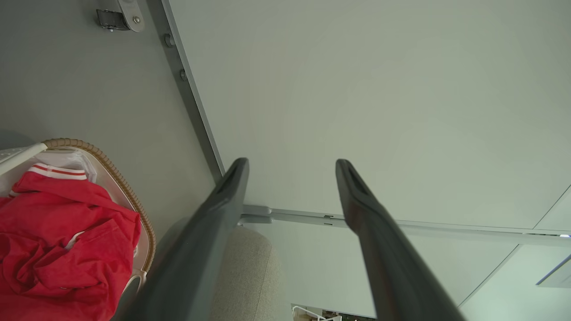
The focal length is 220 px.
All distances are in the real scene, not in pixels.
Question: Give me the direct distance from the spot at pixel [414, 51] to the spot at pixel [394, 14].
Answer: approximately 9.1 cm

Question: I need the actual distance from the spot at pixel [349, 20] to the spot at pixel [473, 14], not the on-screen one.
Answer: approximately 23.7 cm

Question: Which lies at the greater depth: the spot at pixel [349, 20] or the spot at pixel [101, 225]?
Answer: the spot at pixel [349, 20]

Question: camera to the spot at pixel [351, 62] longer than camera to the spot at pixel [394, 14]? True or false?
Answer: true

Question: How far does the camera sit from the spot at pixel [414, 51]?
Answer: approximately 47.3 cm

